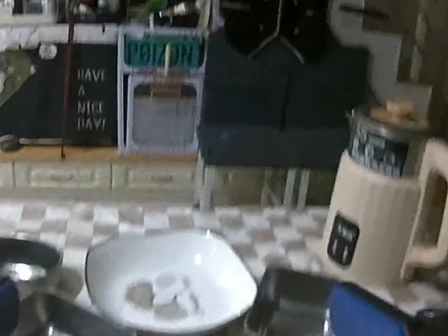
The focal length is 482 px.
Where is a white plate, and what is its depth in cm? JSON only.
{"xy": [170, 280], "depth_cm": 57.6}
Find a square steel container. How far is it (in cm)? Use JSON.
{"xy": [290, 313], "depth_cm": 51.9}
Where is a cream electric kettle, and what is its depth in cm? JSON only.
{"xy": [396, 213], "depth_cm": 52.6}
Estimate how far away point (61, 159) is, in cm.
225.8
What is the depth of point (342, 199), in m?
0.569
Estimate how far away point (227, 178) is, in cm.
224.9
